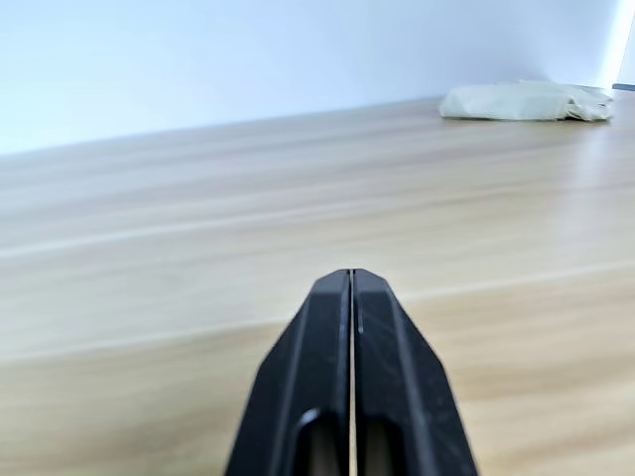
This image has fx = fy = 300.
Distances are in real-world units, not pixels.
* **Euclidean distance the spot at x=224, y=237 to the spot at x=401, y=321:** 0.205 m
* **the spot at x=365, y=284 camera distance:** 0.079 m
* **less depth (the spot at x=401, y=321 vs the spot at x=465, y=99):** the spot at x=401, y=321
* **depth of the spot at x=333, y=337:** 0.064 m
